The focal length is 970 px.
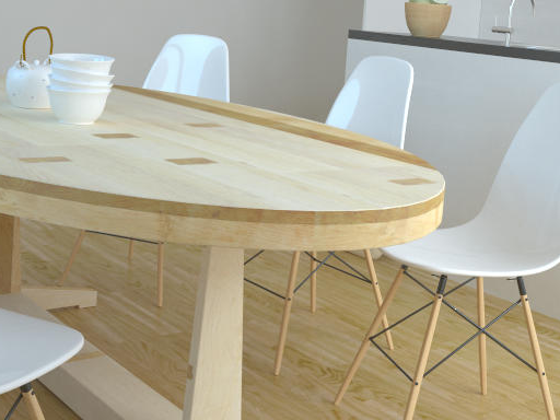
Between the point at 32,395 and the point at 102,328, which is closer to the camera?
the point at 32,395

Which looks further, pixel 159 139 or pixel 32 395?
pixel 159 139

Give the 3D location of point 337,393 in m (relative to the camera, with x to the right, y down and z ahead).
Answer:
(0.16, 0.50, 2.72)

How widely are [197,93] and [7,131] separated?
161cm

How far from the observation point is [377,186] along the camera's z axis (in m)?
1.78

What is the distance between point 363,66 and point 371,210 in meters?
1.66

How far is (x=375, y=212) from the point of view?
1590 millimetres

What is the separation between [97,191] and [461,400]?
4.88ft

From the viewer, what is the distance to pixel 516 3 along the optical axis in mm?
5749

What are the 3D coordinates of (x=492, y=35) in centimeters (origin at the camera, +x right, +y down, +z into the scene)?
(133, -109, 593)

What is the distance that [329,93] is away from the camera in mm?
7153

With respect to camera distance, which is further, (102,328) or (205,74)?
(205,74)

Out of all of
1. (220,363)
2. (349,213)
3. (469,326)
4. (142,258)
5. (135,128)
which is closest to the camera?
(349,213)

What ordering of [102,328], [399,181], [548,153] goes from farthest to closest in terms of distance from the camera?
[102,328] > [548,153] > [399,181]

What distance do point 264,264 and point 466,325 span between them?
0.94 metres

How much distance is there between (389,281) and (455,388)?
3.43ft

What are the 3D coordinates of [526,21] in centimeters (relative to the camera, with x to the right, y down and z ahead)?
(149, -114, 570)

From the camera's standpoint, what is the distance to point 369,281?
3038 mm

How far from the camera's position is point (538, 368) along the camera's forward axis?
7.76 feet

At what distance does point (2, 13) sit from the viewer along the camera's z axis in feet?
18.5

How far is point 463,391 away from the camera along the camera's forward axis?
2782 millimetres

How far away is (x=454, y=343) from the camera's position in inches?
124

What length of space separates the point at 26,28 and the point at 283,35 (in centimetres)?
186
